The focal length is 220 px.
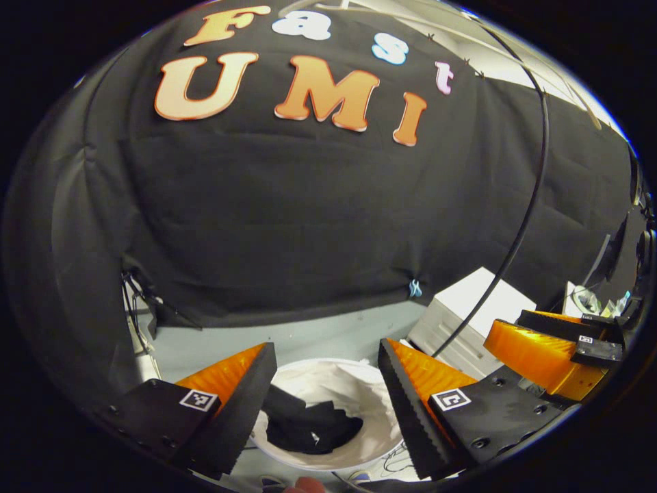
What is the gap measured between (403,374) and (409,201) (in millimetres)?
833

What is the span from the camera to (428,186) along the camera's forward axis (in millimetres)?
800

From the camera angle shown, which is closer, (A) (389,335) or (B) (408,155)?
(B) (408,155)

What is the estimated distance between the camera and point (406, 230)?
35.64 inches

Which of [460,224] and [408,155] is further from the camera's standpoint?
[460,224]

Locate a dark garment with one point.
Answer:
(311,428)

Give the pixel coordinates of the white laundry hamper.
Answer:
(361,390)

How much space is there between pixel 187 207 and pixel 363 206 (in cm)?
63.0

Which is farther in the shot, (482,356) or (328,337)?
(328,337)

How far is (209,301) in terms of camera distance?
0.821m

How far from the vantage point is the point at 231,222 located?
2.251 feet

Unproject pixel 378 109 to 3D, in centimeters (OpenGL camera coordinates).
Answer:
(17.7, 54.3, -61.3)

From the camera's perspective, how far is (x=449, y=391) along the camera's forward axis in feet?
0.219

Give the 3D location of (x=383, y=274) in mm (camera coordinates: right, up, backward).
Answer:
(273, -159, -1050)

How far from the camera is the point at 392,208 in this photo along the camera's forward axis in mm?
833

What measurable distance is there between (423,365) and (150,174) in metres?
0.796

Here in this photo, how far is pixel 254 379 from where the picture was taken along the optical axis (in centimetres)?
9.7

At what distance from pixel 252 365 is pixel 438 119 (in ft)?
3.172

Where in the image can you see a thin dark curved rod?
[538,185]

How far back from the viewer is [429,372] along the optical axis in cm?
9.4
